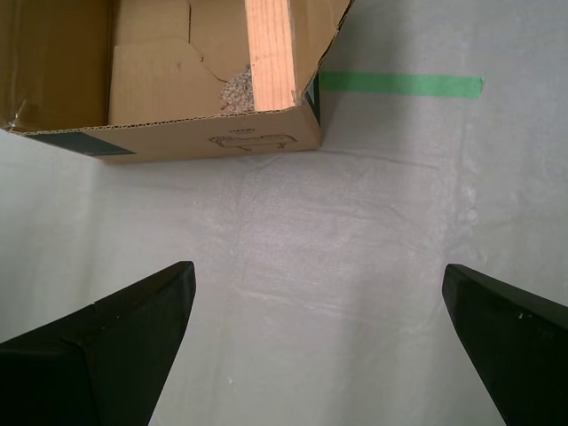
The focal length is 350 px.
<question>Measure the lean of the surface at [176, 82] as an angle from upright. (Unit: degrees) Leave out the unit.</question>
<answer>87</answer>
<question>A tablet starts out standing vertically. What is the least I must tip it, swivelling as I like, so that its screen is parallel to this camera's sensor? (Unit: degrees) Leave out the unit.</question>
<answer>75</answer>
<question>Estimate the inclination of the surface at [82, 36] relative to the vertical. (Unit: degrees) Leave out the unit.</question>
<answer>0</answer>
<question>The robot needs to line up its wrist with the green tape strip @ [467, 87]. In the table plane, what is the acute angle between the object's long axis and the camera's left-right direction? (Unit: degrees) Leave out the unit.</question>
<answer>9</answer>
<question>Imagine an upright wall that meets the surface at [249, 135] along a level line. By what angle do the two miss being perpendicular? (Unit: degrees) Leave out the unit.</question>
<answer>88</answer>
